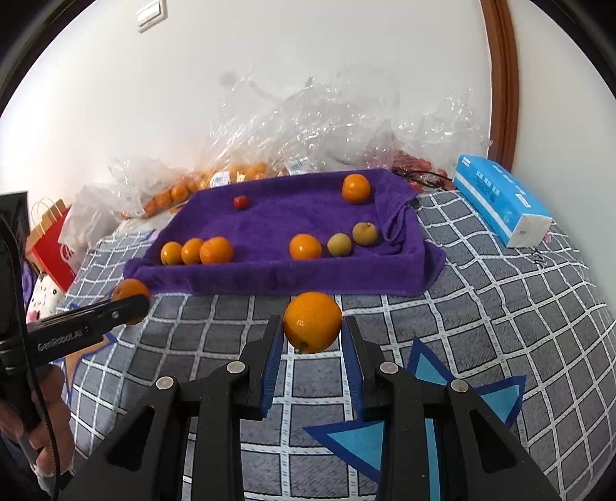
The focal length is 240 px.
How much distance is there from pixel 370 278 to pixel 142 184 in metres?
0.433

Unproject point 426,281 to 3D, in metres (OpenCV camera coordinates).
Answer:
(0.107, 0.018, 0.204)

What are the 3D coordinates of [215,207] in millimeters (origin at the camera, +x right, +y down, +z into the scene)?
(-163, -91, 366)

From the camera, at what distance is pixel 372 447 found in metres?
0.113

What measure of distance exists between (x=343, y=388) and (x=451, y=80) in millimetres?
600

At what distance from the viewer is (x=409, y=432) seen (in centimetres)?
4.7

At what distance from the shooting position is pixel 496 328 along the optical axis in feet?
0.506

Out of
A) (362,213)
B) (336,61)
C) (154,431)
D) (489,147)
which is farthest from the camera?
(489,147)

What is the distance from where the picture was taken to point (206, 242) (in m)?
0.256

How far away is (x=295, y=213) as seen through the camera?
326 millimetres

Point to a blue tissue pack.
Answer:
(501, 200)

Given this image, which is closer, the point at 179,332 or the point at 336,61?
the point at 179,332

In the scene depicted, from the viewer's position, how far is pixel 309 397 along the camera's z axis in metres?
0.150

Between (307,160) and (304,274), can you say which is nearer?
(304,274)

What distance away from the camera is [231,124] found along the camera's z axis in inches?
15.06

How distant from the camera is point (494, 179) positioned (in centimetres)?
23.0

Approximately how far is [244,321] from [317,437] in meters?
0.123

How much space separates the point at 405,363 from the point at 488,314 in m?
0.092
